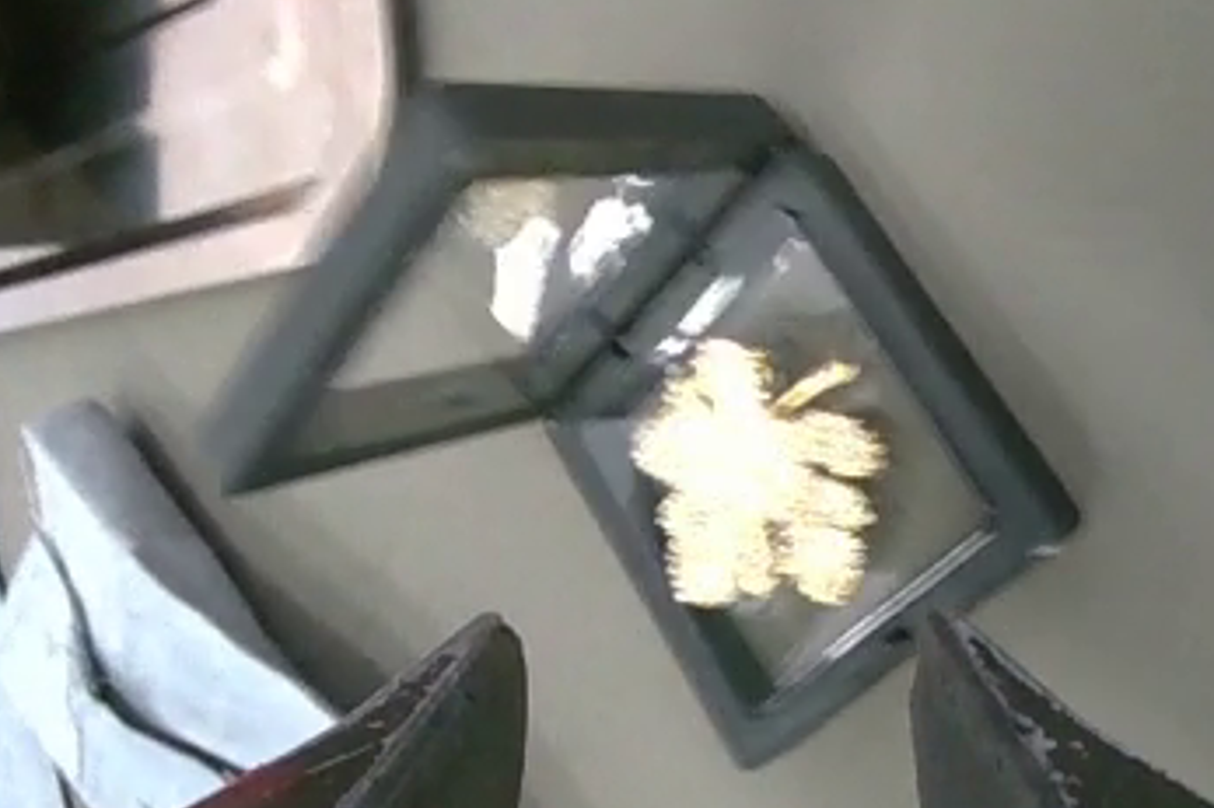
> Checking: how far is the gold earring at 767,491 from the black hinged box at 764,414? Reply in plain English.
About 1.2 cm, straight-line.
